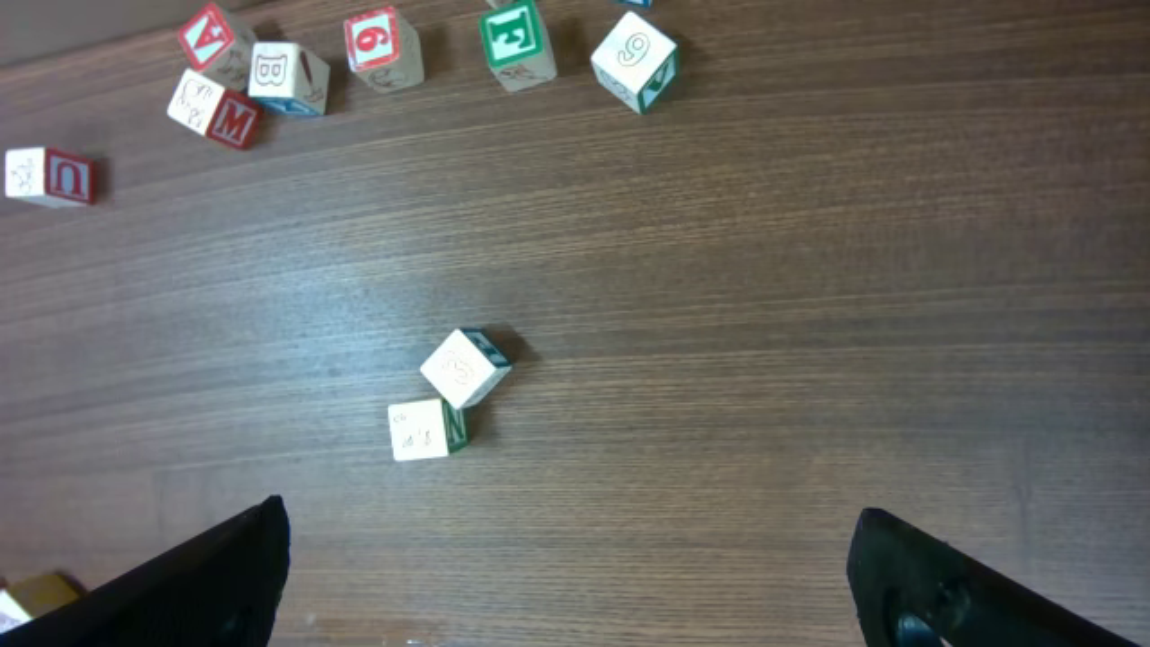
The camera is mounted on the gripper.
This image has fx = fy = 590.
1. A crop window is centered on the green-and-white cube at (428, 428). To re-center it on the lettered cube at (49, 177), which way should it slide, left or right?
Left.
2. If the photo is cropped starting at the lower edge, would the lettered cube at (49, 177) be removed before the green-and-white cube at (428, 428)?
No.
3. Suppose the green-and-white cube at (428, 428) gets packed so it sits right over the lettered cube at (49, 177). In the photo, does the green-and-white cube at (428, 428) move right or left?
Left.
4. If y counts upward from the bottom of the image, does min(y of the green-and-white cube at (428, 428), y of the lettered cube at (49, 177)) equal the y of the green-and-white cube at (428, 428)?
Yes.
